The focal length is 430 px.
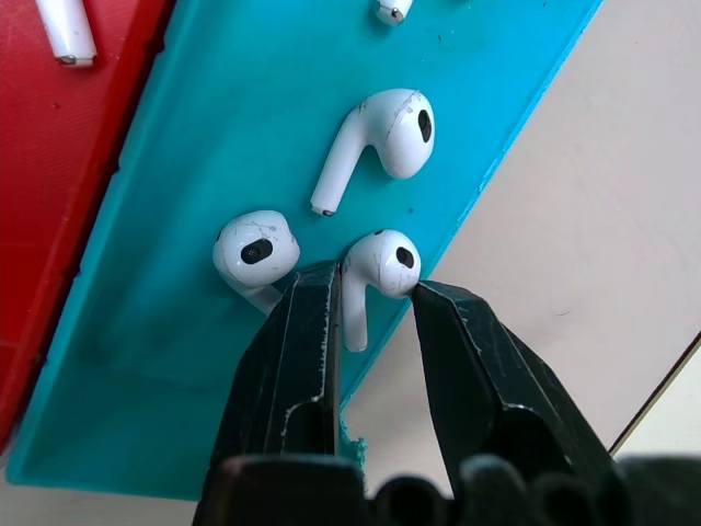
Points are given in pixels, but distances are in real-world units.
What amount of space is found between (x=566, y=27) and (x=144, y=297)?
113 mm

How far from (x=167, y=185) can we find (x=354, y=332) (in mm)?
53

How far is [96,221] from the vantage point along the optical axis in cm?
6.3

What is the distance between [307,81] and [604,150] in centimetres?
8.5

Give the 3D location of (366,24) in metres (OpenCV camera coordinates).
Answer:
(0.004, -0.047, 0.085)

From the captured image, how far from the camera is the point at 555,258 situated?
0.130m

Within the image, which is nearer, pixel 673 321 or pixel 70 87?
pixel 70 87

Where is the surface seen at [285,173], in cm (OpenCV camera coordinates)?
(-1.3, -1.9, 9.3)

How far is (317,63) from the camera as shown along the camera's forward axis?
85mm

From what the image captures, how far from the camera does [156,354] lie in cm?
9.9

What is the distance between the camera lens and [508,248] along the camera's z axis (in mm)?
122

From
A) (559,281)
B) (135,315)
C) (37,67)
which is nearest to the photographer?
(37,67)

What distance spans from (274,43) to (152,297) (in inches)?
2.35

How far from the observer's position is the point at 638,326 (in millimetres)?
154

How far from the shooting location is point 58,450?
0.079 meters

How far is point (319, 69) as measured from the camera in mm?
86

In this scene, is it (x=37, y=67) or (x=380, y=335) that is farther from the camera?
(x=380, y=335)

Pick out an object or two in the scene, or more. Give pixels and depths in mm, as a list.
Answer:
- tray (209, 130): 84 mm
